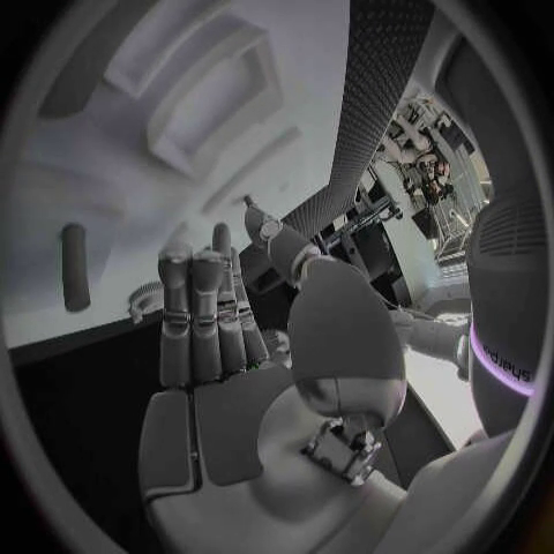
1. Are the camera and the spot at (404,291) separated by more than 100 centimetres? Format: JSON
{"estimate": true}
2. Please tell me the depth of the spot at (368,252) as seen from the camera. In centimetres, please. Format: JSON
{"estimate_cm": 105.1}
3. How far off is the spot at (278,185) from whoever took this picture? In centimetres, please. Format: JSON
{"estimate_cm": 17.0}
4. how much behind the spot at (259,151) is the spot at (367,242)
In centimetres, please. Format: JSON
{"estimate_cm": 95.6}
